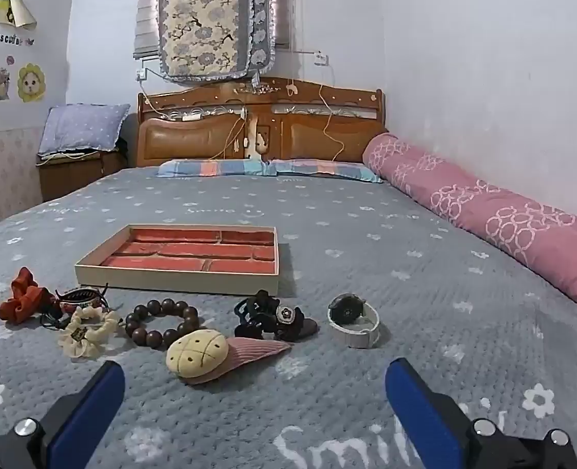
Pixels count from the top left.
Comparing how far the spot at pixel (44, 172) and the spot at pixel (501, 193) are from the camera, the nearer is the spot at pixel (501, 193).
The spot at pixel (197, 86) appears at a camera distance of 2076 mm.
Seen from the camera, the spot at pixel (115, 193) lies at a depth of 1193 mm.
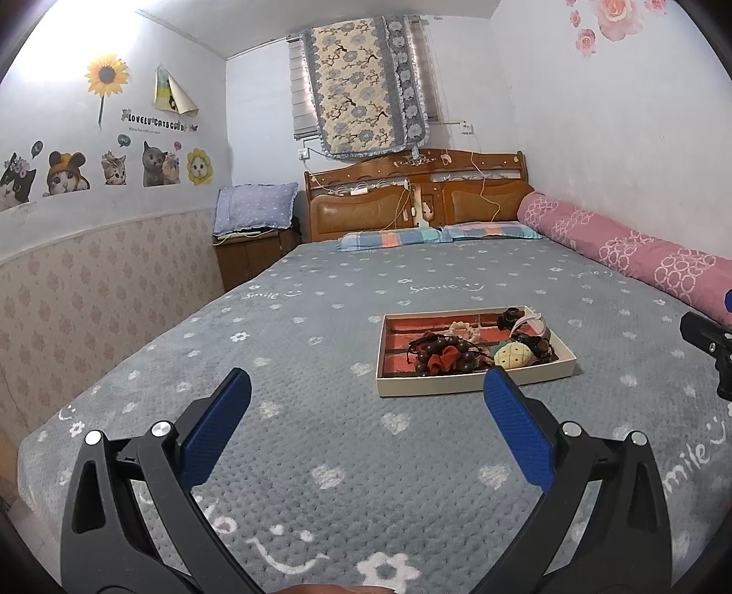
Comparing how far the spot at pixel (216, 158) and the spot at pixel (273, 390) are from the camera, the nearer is the spot at pixel (273, 390).
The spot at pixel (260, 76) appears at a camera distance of 1903 mm.
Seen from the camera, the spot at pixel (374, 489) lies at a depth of 250 mm.
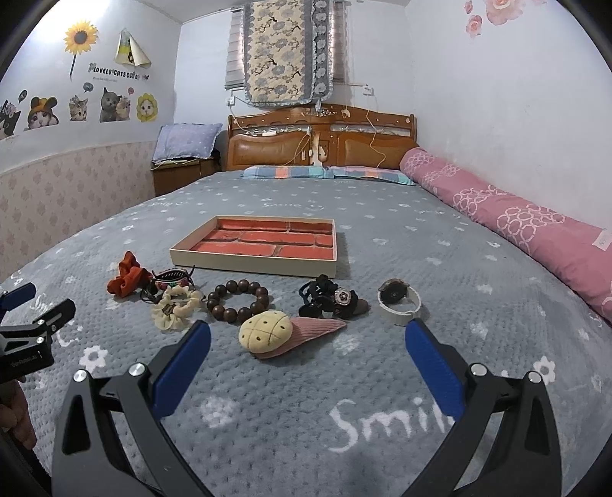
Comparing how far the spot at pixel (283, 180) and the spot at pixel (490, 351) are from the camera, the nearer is the spot at pixel (490, 351).
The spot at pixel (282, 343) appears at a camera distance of 231 mm.
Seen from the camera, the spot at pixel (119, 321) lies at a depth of 262 mm.
